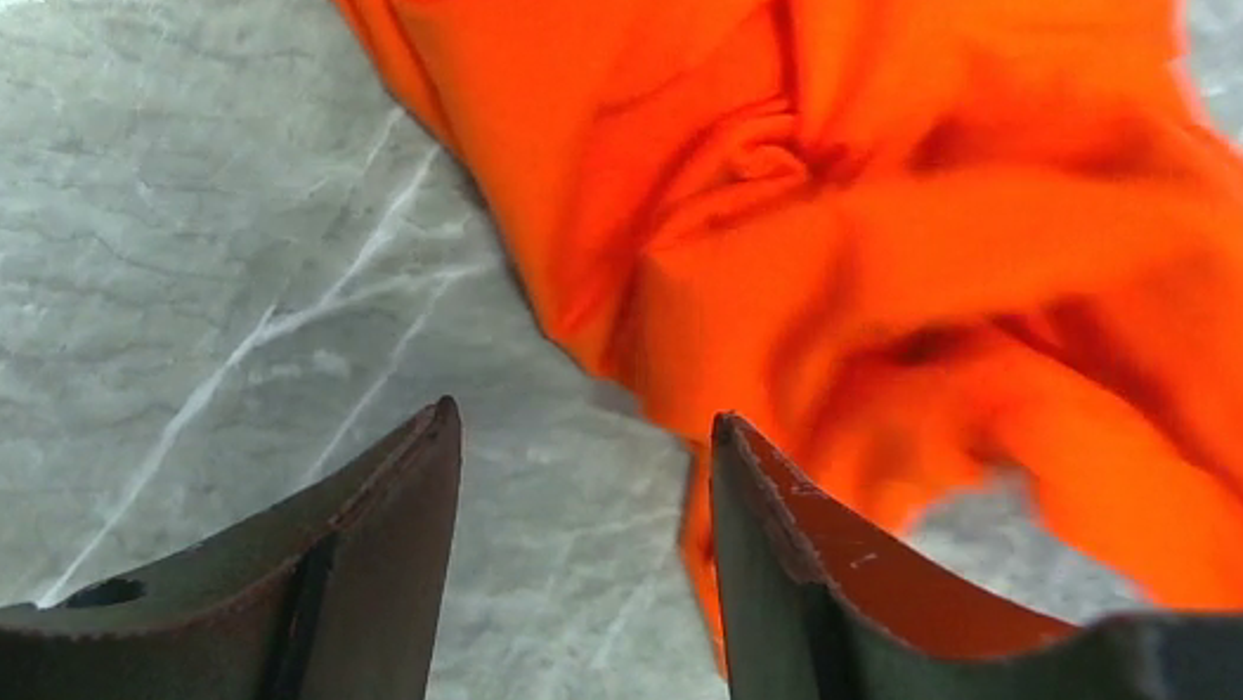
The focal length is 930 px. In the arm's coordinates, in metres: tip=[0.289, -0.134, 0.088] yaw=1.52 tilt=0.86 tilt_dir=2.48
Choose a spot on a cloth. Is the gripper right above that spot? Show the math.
Cloth: at (790, 41)
Where the gripper would land: (409, 337)
Error right in the image ≈ 0.081 m
Error up in the image ≈ 0.067 m
Image right, in the arm's axes = (cos(yaw), sin(yaw)) = (cos(1.52), sin(1.52)) = (0.051, 0.999)
Image up, in the arm's axes = (-sin(yaw), cos(yaw)) = (-0.999, 0.051)
Move = error right × image right + error up × image up = 0.081 × (0.051, 0.999) + 0.067 × (-0.999, 0.051) = (-0.063, 0.084) m
New position = tip + move = (0.289, -0.134) + (-0.063, 0.084) = (0.226, -0.050) m
Length of the move = √((-0.063)² + 0.084²) = 0.105 m
Lined up (within 0.02 m)? 0.105 ≥ 0.02, so no
